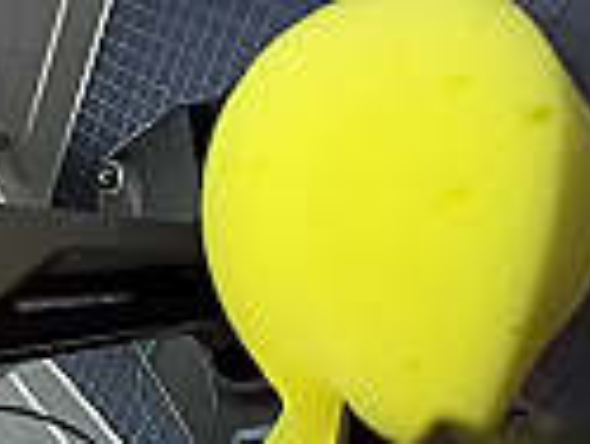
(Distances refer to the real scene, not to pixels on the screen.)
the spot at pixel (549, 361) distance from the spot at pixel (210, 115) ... 64.3 cm
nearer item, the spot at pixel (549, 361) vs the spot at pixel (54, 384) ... the spot at pixel (549, 361)
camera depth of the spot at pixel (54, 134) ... 122.2 cm
